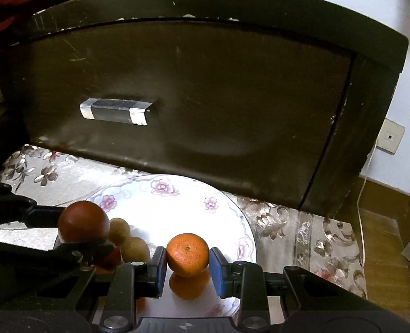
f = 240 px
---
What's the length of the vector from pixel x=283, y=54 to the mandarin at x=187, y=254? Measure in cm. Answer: 16.8
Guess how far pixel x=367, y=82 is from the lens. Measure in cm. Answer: 15.7
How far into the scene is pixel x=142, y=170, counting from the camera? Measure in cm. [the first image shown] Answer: 29.3
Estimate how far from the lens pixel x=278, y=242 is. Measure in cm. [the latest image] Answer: 22.6
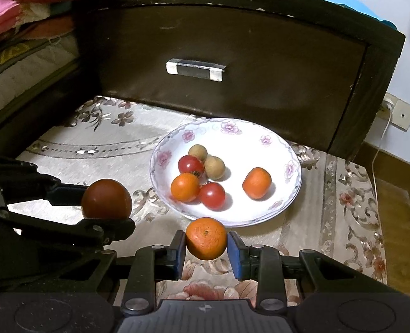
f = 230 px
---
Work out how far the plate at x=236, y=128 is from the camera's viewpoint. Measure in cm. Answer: 32.8
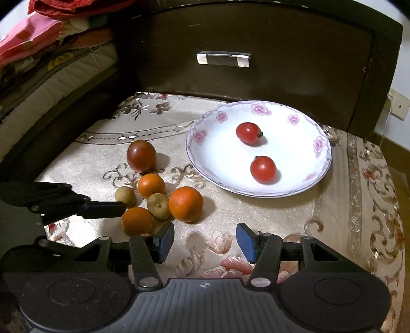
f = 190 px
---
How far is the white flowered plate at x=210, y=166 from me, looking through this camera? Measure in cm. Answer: 21.9
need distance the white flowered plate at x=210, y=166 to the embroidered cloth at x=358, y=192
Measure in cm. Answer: 19.3
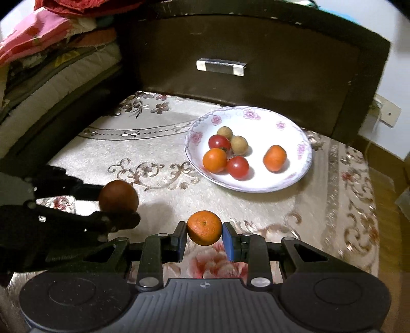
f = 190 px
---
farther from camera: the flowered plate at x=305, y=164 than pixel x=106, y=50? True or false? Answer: false
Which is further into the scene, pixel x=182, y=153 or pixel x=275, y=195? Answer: pixel x=182, y=153
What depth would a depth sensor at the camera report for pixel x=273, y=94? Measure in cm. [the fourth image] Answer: 29.4
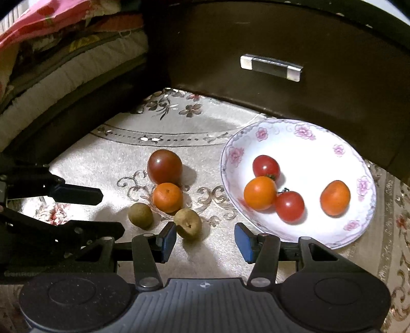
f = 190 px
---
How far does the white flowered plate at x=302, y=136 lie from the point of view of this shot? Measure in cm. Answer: 22.9
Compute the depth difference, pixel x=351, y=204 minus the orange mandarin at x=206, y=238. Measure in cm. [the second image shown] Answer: 13.0
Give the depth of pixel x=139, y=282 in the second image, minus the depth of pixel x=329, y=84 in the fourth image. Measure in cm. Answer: -16.0
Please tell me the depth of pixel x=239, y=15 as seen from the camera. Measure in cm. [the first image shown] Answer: 16.1
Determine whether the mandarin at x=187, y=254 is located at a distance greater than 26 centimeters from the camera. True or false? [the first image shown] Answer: false
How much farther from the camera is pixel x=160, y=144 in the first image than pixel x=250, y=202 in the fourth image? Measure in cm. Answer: 3.9
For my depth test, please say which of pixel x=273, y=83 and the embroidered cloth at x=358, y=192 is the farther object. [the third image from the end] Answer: pixel x=273, y=83
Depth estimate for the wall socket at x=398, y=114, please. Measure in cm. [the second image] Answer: 52.1
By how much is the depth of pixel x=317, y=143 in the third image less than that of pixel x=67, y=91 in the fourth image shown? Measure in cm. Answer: 7.9
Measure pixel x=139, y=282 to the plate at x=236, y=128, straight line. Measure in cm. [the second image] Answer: 28.6
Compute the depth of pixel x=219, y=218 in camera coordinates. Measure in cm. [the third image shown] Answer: 19.2
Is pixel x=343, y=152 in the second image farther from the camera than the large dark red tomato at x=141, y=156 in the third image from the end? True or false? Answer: true
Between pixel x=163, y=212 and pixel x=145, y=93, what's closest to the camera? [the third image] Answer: pixel x=163, y=212
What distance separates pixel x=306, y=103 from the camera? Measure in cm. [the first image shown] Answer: 19.1
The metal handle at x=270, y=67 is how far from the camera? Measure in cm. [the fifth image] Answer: 21.3
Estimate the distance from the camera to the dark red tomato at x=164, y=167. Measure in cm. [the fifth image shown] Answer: 19.1
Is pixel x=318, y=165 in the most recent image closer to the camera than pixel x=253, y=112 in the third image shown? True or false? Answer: true
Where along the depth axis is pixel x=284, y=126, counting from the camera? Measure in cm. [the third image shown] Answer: 25.4
